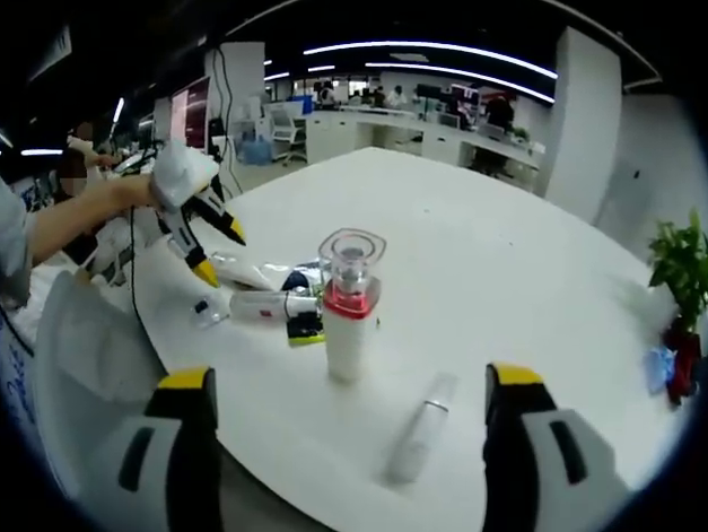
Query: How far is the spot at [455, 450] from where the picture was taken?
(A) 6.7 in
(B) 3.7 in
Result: (A) 6.7 in
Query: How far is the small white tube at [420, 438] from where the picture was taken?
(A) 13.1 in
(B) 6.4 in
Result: (B) 6.4 in
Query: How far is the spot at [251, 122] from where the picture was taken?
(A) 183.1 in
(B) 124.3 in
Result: (B) 124.3 in
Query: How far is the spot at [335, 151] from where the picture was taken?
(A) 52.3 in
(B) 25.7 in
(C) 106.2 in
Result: (C) 106.2 in
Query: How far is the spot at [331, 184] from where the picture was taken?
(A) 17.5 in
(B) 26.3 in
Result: (B) 26.3 in
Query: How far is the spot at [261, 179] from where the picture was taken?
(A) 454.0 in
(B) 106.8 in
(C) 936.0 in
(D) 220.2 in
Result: (B) 106.8 in
